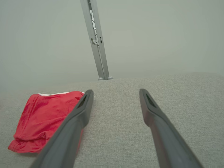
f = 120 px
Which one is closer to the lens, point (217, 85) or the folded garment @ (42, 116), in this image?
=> Comparing point (217, 85) with the folded garment @ (42, 116), the nearer to the camera is the folded garment @ (42, 116).
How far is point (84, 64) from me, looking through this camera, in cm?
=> Point (84, 64) lies at roughly 76.8 centimeters from the camera.
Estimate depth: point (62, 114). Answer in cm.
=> Point (62, 114) sits 25.7 centimeters from the camera.
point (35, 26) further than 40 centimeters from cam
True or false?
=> true
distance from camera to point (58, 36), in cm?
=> Point (58, 36) appears at a camera distance of 68.9 centimeters.
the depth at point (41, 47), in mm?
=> Measured from the camera, point (41, 47) is 735 millimeters away.
